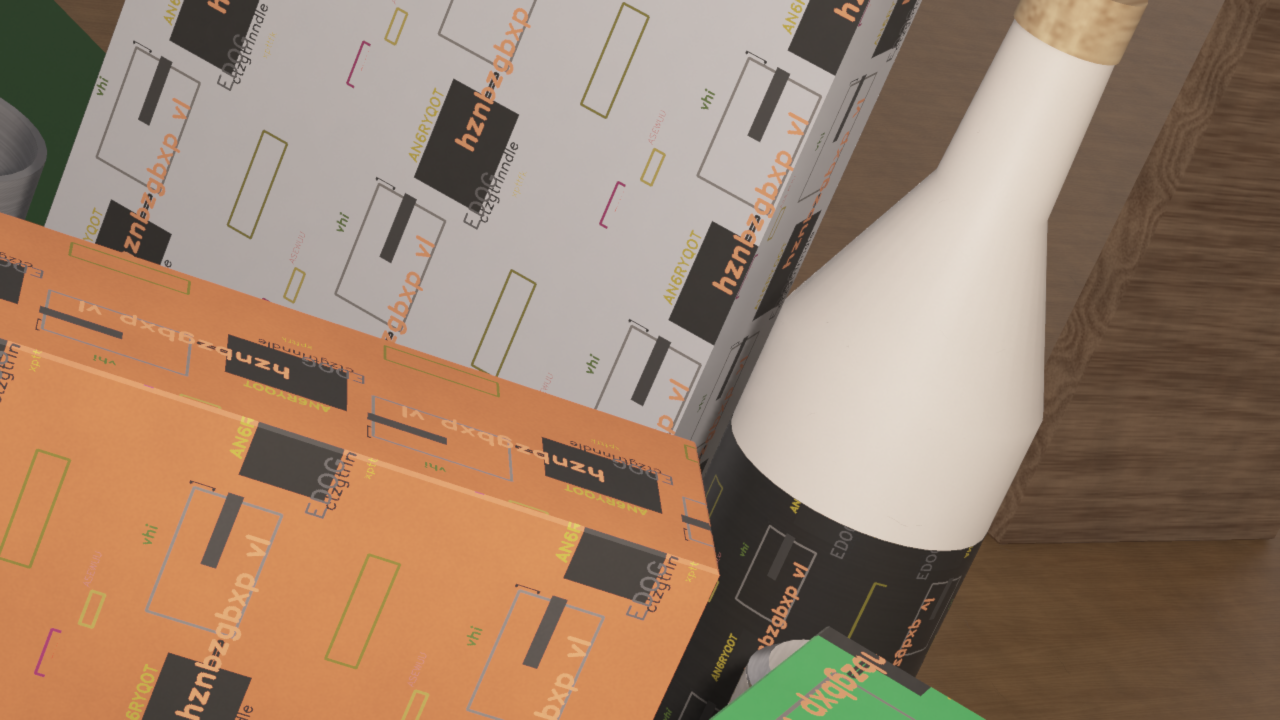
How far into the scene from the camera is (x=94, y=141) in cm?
101.5

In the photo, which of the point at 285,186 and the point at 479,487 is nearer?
the point at 479,487

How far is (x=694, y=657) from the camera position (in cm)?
94.7

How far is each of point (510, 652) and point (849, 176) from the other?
3489 mm

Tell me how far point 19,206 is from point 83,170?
6.4 cm

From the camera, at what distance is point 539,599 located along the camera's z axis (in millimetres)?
715

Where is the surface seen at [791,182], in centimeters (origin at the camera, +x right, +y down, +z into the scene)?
(4.1, -4.8, 94.0)

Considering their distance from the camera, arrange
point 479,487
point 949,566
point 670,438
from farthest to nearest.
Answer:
point 949,566, point 670,438, point 479,487

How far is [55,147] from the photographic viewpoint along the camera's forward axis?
1.322 metres

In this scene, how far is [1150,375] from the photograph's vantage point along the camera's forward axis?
338.0 centimetres

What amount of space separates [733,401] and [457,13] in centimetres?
14.1

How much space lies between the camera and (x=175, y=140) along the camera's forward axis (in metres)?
1.005

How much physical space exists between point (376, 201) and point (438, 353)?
0.046 meters

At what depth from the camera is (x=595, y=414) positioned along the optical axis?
29.92 inches

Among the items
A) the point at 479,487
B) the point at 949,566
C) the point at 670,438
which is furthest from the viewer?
the point at 949,566

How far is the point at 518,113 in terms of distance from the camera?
37.85 inches

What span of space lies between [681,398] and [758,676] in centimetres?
11.9

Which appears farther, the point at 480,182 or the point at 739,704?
the point at 480,182

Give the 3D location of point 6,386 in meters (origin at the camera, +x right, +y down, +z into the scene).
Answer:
(-0.124, 0.005, 0.687)

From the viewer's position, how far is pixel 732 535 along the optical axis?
937 mm

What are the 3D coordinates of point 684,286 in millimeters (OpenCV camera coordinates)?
(12, -20, 954)

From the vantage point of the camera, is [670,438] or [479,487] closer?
[479,487]

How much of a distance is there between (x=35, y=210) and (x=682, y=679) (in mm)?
415
